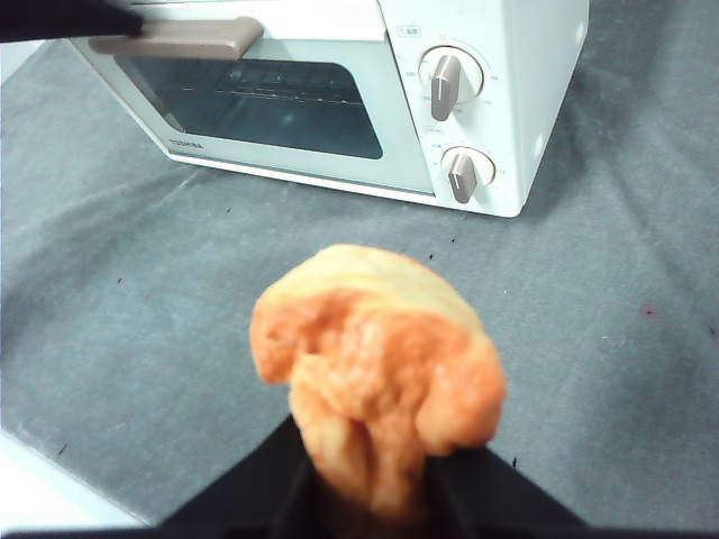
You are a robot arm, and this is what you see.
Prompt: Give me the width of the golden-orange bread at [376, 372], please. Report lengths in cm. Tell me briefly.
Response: Close to 4.1 centimeters.

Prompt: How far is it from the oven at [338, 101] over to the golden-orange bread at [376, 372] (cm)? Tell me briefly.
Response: 29.8 centimeters or so.

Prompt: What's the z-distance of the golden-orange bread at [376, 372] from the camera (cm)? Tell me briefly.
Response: Maybe 7.7 centimeters.

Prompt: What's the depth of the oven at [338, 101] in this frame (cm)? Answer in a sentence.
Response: That's 34.5 centimeters.

